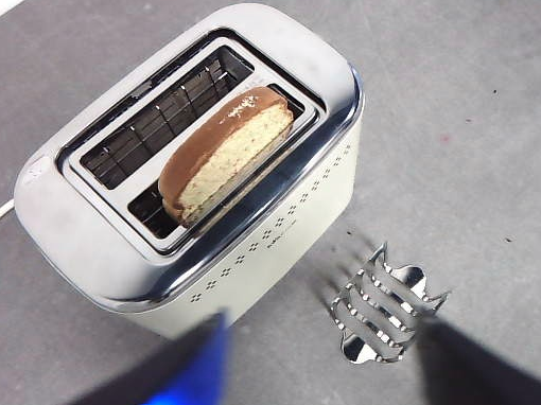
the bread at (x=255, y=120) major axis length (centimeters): 10.1
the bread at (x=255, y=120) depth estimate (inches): 11.7
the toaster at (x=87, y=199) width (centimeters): 25.1
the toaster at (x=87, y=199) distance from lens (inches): 13.0
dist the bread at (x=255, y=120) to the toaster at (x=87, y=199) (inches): 5.2
